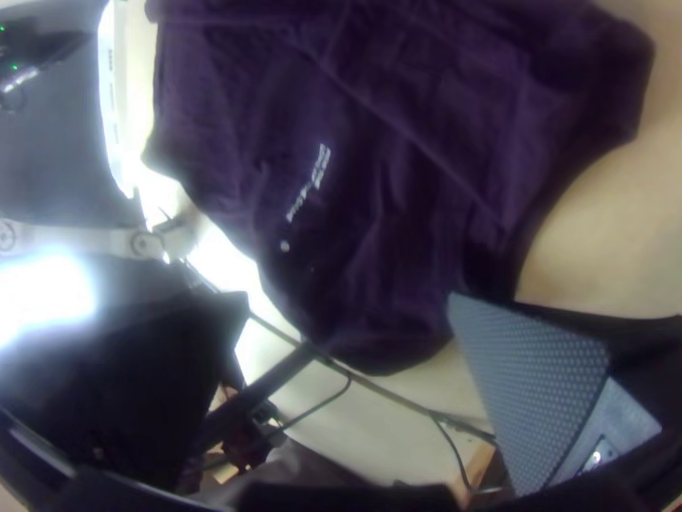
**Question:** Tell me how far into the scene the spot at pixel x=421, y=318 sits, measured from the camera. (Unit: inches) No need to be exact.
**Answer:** Roughly 10 in.

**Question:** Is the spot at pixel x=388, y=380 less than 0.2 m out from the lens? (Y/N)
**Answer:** N.

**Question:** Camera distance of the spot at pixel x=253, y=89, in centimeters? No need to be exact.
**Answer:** Roughly 31 cm.

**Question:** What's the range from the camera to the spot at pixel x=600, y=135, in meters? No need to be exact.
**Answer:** Roughly 0.14 m.

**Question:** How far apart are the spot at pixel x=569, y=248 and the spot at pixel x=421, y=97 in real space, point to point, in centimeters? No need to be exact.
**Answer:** Roughly 15 cm.

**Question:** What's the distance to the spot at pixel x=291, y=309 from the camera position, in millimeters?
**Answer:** Roughly 331 mm.

